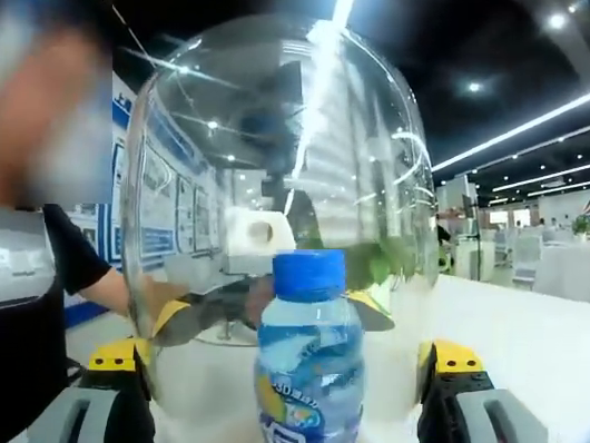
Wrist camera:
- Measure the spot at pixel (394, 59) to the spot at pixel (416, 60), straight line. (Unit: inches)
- Around 10 in.
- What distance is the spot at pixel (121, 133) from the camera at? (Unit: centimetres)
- 173 cm or so.
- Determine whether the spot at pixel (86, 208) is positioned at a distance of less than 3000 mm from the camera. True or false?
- True
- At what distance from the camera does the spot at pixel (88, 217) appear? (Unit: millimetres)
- It's roughly 1320 mm from the lens.
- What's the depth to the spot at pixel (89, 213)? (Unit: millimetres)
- About 1334 mm from the camera.
